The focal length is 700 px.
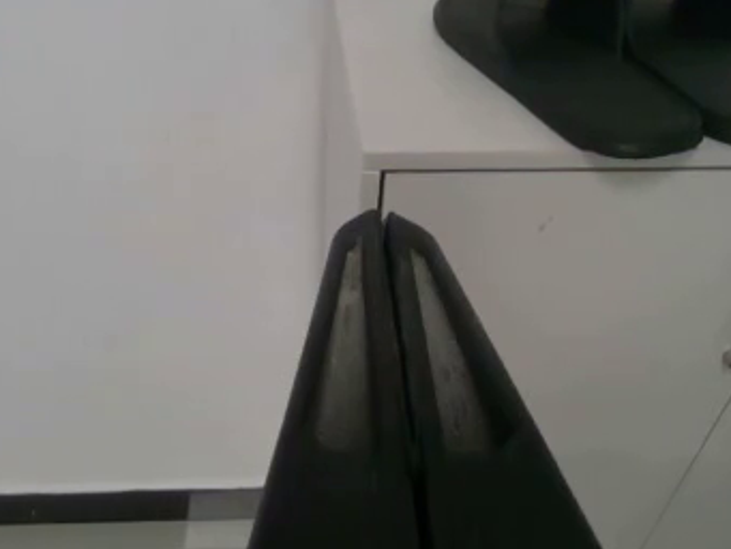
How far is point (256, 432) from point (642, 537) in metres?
0.410

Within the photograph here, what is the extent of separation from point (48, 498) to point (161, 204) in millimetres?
438

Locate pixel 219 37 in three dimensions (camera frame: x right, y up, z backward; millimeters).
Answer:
(-107, 172, -497)

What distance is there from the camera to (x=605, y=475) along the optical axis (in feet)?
1.510

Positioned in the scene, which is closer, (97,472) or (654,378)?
(654,378)

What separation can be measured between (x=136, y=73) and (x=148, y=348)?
281 millimetres

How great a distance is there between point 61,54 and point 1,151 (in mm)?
98

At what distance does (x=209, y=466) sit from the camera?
804 mm

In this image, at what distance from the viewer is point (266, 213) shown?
1.940 ft

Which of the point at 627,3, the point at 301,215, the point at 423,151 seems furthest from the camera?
the point at 301,215

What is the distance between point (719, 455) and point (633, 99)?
10.58 inches

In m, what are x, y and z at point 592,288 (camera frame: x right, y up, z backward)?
(0.109, -0.007, -0.345)

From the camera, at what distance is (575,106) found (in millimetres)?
301

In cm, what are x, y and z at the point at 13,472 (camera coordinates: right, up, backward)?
(-40.3, -22.7, -77.3)

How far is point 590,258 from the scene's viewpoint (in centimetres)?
33.2

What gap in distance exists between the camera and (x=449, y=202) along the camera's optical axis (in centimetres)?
29.8

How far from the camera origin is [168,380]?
70.5cm

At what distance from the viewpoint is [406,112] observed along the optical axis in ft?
1.008

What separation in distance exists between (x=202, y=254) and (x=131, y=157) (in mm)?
108

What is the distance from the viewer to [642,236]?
32.8cm

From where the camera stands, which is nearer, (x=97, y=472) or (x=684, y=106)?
(x=684, y=106)

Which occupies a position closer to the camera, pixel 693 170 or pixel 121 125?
pixel 693 170

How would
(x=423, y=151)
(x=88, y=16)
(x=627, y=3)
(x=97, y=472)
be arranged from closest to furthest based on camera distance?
(x=423, y=151)
(x=627, y=3)
(x=88, y=16)
(x=97, y=472)
